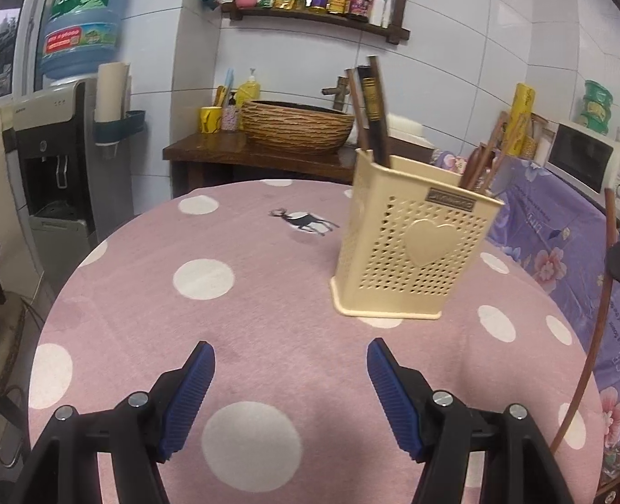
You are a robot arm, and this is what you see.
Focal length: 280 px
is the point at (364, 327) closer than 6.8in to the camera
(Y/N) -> N
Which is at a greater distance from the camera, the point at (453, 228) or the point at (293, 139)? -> point at (293, 139)
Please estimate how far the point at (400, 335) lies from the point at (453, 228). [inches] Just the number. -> 4.7
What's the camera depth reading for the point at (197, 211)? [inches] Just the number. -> 16.3
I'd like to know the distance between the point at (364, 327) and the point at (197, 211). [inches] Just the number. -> 12.1
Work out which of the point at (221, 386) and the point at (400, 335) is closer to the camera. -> point at (221, 386)
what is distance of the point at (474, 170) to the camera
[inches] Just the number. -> 10.0
